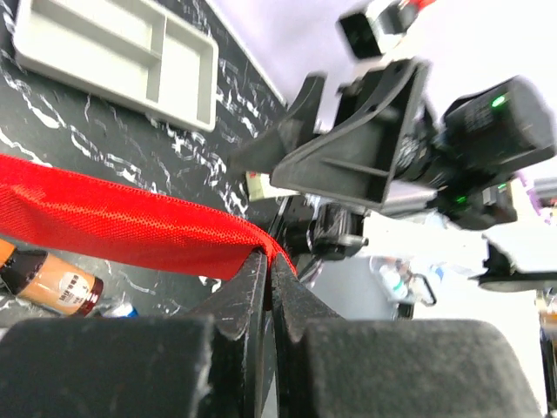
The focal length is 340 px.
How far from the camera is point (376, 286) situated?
2.820 feet

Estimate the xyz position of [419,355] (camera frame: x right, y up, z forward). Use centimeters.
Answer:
(1.4, -1.3, 3.1)

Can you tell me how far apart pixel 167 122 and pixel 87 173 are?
13.1cm

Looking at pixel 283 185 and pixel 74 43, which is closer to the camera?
pixel 283 185

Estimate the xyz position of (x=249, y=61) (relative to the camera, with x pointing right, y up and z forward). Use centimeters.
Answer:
(-4.1, 26.9, 61.0)

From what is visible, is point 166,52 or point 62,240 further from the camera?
point 166,52

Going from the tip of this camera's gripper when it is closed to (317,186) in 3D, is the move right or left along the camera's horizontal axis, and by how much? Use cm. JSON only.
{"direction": "right", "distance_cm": 3.1}

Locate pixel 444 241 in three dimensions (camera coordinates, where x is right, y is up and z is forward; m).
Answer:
(0.259, -0.045, 0.510)

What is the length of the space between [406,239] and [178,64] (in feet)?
1.38

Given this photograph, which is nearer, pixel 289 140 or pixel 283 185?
pixel 283 185

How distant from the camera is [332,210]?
1.740 feet

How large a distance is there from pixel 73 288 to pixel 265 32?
1.718 feet

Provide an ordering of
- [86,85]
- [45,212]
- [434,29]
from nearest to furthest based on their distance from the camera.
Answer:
[45,212], [86,85], [434,29]

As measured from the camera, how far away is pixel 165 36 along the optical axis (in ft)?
1.55

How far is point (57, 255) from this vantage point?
0.34 metres

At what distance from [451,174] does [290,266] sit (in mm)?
252

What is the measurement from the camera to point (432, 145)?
11.37 inches

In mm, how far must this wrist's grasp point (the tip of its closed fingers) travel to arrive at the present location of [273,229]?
446

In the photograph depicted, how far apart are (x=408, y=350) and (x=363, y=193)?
216 millimetres

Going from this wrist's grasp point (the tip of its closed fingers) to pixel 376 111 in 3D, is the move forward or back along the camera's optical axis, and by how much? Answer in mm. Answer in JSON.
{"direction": "forward", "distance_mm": 72}

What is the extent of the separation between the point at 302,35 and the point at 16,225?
1.899ft

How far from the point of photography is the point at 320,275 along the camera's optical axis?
681 mm

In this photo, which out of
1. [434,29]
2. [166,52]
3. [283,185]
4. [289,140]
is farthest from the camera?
[434,29]

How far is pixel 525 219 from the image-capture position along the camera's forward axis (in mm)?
378

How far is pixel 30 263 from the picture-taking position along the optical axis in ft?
0.96

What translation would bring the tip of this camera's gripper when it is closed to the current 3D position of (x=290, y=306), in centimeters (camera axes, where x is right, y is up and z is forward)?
(0.6, -0.4, -6.6)

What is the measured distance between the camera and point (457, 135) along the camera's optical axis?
0.870 ft
